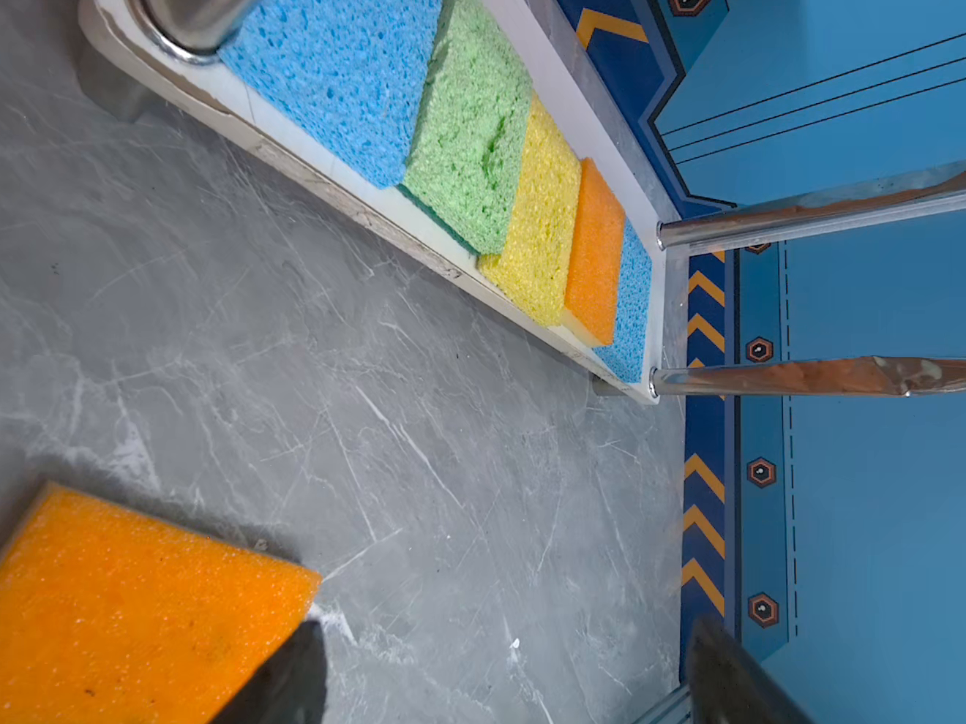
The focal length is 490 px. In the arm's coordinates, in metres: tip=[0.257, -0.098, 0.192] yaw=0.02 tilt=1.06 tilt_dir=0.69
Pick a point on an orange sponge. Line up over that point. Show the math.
Orange sponge: at (105, 613)
Going straight down, the gripper lands at: (154, 541)
Gap right in the image ~ -0.013 m
Gap up in the image ~ -0.022 m
Image right, in the arm's axes = (cos(yaw), sin(yaw)) = (cos(0.02), sin(0.02)) = (1.000, 0.020)
Image up, in the arm's axes = (-sin(yaw), cos(yaw)) = (-0.020, 1.000)
Move = gap right * image right + gap up * image up = -0.013 * (1.000, 0.020) + (-0.022) * (-0.020, 1.000) = (-0.013, -0.022) m
New position = tip + move = (0.257, -0.098) + (-0.013, -0.022) = (0.244, -0.120) m
Distance to move = sqrt((-0.013)**2 + (-0.022)**2) = 0.026 m
Lined up before moving (within 0.02 m)? 0.026 >= 0.02, so no
